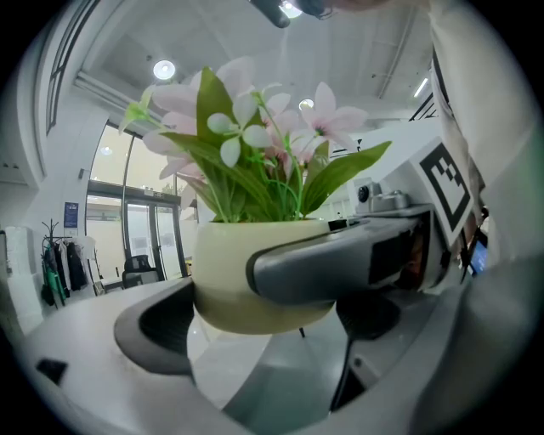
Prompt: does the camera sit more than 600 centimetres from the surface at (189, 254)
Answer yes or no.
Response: no

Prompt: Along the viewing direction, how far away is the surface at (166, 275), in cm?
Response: The range from the camera to the surface at (166, 275) is 256 centimetres.

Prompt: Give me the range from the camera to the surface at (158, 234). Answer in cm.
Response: The z-distance from the camera to the surface at (158, 234) is 265 centimetres.

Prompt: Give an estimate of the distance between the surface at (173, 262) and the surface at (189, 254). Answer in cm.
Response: The segment joining the surface at (173, 262) and the surface at (189, 254) has a length of 58 centimetres.

